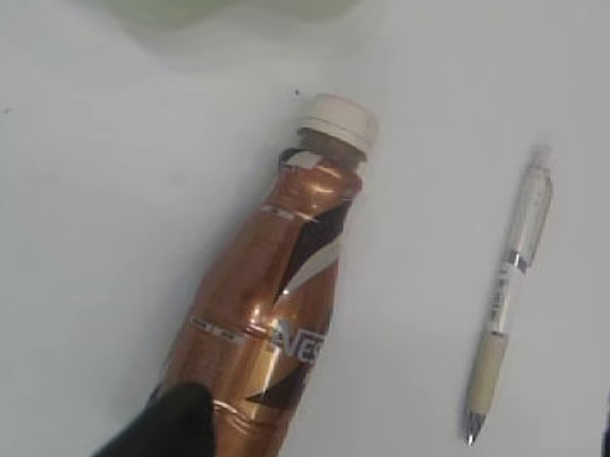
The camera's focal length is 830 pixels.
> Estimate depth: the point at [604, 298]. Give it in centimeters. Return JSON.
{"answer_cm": 41.0}
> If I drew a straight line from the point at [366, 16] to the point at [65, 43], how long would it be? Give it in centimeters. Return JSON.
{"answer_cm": 13.4}
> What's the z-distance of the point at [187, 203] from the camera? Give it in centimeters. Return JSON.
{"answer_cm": 38.4}
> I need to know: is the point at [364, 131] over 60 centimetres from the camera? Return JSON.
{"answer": false}
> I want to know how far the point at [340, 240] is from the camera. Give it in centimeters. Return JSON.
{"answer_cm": 35.7}
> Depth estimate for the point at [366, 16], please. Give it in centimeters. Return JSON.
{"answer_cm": 39.4}
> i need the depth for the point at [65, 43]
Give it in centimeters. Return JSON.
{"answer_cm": 37.7}
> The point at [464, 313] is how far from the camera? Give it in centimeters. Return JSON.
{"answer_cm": 40.0}
